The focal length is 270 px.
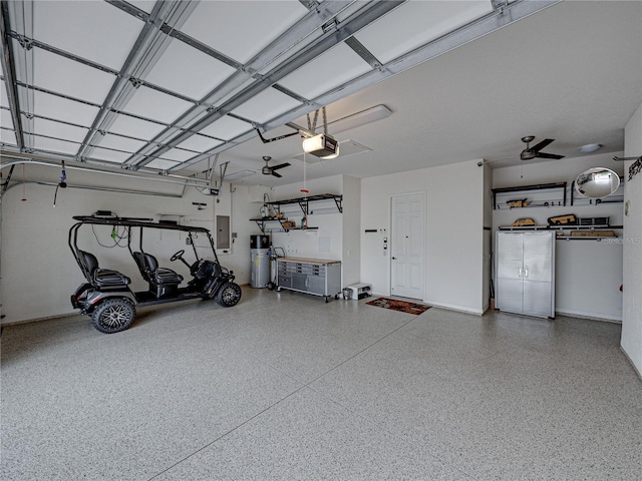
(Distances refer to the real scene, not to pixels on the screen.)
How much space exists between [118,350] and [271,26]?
4.02 m

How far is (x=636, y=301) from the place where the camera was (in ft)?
9.79

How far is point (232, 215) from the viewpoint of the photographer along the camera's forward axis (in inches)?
294

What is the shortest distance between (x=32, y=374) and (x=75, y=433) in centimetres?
151

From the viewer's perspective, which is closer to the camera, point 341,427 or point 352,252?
point 341,427

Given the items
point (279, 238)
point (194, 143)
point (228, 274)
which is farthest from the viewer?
point (279, 238)

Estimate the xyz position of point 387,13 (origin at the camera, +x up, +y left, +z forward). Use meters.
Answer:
(1.18, -0.35, 1.42)

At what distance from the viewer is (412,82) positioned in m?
2.53

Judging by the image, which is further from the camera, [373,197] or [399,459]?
[373,197]

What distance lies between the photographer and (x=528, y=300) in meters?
4.96

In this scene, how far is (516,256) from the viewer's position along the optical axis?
5055 mm

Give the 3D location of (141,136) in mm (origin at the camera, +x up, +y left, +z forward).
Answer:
(1232, 2124, 3227)

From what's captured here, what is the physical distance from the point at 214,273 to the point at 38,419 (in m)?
3.47

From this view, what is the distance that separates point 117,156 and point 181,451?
13.3 ft

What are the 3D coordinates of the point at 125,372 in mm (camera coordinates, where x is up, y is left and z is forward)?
(-1426, 2110, 2941)

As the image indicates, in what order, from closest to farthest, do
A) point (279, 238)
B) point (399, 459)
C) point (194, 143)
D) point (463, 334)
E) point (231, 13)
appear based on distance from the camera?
point (231, 13)
point (399, 459)
point (194, 143)
point (463, 334)
point (279, 238)

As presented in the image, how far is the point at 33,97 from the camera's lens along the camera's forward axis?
2.29 meters

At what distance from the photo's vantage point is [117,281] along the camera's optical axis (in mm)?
4367

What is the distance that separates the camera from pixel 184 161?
4348mm

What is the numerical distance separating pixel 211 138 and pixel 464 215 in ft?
15.2

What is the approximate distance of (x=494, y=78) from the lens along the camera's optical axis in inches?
97.5

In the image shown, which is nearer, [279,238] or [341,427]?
[341,427]

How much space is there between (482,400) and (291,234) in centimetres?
594
